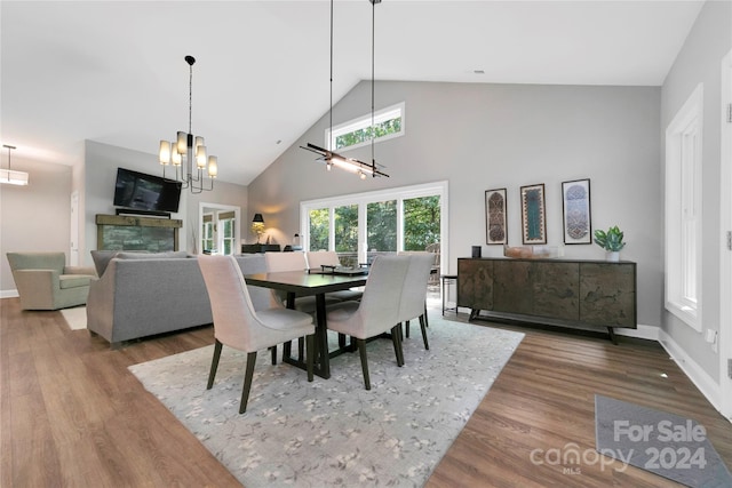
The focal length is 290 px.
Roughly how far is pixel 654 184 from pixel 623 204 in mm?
308

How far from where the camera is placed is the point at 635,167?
3168 mm

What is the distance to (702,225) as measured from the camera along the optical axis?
6.77 ft

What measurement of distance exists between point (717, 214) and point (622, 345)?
1666 mm

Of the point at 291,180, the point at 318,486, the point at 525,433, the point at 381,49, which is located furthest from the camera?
the point at 291,180

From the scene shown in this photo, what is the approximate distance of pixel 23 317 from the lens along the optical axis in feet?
13.1

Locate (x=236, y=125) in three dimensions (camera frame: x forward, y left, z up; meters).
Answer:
(5.75, 2.58, 2.36)

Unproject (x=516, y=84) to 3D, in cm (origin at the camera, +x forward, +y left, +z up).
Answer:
(389, -202, 215)

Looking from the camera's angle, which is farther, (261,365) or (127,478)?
(261,365)

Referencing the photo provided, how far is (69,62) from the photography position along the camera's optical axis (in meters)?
3.76

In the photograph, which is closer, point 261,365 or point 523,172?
point 261,365

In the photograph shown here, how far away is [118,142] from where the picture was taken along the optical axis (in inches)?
215

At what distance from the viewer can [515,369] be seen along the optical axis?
2357mm

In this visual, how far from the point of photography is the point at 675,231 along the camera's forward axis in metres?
2.75

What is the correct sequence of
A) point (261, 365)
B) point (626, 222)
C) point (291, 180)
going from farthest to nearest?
point (291, 180), point (626, 222), point (261, 365)

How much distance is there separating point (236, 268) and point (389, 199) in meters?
3.89

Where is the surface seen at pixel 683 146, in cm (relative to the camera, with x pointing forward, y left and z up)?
(271, -297, 91)

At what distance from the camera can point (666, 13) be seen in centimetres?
209

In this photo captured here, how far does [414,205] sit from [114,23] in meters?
4.57

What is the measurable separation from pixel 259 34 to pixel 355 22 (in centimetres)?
156

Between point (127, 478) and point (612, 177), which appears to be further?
point (612, 177)

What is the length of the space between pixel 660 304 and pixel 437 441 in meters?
3.16

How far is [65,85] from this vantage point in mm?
4070
